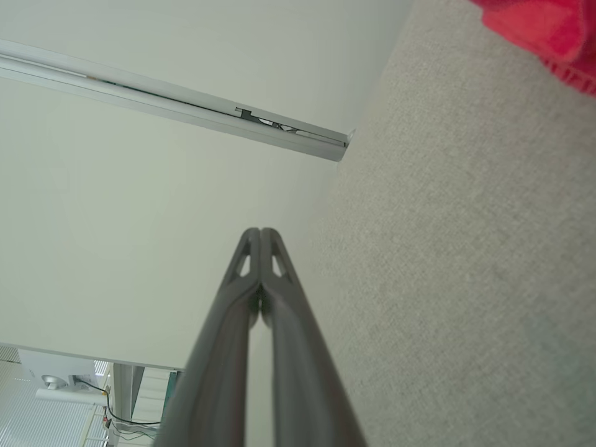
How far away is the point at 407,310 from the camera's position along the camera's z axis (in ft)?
0.70

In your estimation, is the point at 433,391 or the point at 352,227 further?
the point at 352,227

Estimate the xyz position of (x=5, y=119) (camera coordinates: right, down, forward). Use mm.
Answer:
(-631, -226, 570)

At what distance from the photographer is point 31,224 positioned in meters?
0.72

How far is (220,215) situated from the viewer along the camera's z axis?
2.522ft

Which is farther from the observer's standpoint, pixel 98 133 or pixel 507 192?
pixel 98 133

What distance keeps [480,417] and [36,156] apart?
0.87 m

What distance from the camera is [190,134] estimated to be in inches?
25.41

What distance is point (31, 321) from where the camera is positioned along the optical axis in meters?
0.92

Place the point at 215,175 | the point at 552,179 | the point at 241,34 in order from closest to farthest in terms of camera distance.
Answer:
the point at 552,179 < the point at 241,34 < the point at 215,175

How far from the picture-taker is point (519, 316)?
148 millimetres

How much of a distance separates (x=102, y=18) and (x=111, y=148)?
25.4cm

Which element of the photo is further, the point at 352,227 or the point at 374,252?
the point at 352,227

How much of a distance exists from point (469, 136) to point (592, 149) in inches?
2.74

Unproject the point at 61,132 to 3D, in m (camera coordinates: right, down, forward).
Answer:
(-0.521, -0.201, 0.602)

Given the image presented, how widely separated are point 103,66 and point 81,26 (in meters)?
0.07

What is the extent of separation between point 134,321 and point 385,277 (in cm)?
100.4

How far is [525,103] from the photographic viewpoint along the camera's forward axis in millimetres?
166

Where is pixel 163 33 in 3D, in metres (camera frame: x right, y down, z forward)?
(-0.253, -0.359, 0.537)

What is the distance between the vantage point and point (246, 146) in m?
0.68

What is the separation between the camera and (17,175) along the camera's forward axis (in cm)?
64.0

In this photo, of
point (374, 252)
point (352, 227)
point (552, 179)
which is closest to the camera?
point (552, 179)

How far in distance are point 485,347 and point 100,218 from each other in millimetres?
838
